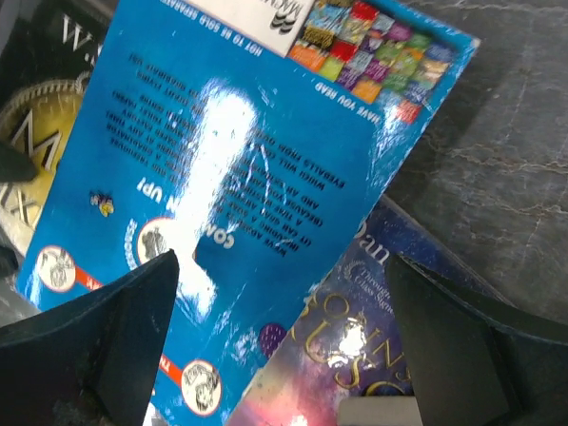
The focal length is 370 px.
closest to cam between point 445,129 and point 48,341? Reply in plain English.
For point 445,129 versus point 48,341, closer to the camera is point 48,341.

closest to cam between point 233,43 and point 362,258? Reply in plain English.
For point 233,43 versus point 362,258, closer to the camera is point 233,43.

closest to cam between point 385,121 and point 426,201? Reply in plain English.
For point 385,121 versus point 426,201, closer to the camera is point 385,121.

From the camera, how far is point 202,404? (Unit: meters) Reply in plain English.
The photo places point 202,404 at a depth of 0.162 m.

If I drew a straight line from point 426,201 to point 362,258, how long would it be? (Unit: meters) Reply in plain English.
The straight-line distance between point 426,201 and point 362,258 is 0.041 m.

